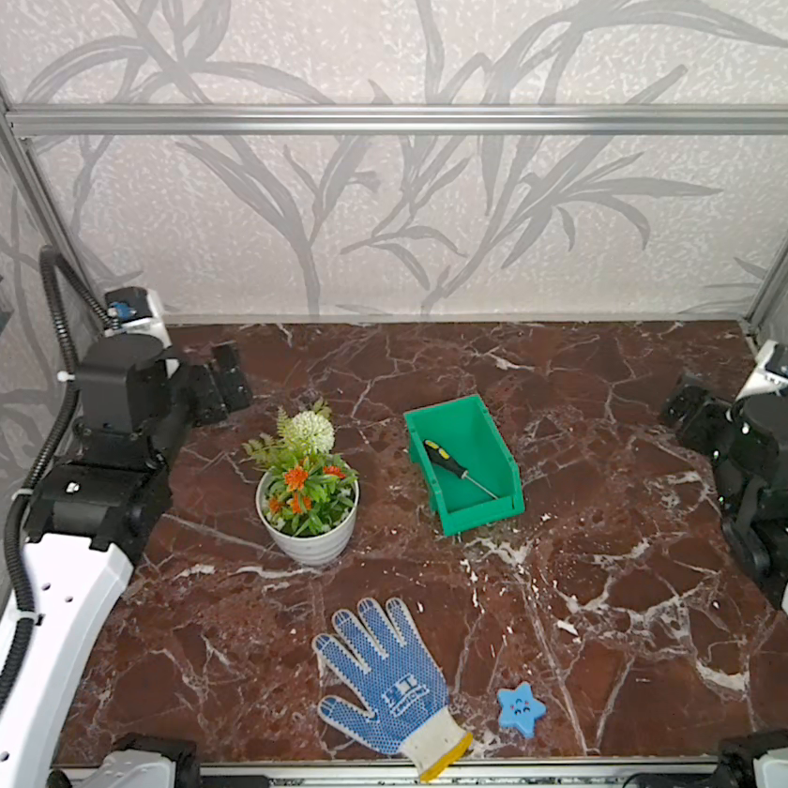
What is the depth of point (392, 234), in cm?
114.9
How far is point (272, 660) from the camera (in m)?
0.862
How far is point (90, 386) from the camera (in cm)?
51.2
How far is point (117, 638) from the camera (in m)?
0.880
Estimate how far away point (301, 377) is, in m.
1.163
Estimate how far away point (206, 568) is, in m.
0.940
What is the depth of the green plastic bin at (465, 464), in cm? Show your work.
Actual span: about 20.0 cm
Endpoints: (435, 404), (495, 525)
Span in the image = sqrt((495 - 435)^2 + (525 - 404)^2) = 135 px
Focal length: about 690 px
Distance = focal length * actual span / span in the image = 690 * 20.0 / 135 = 102.2 cm
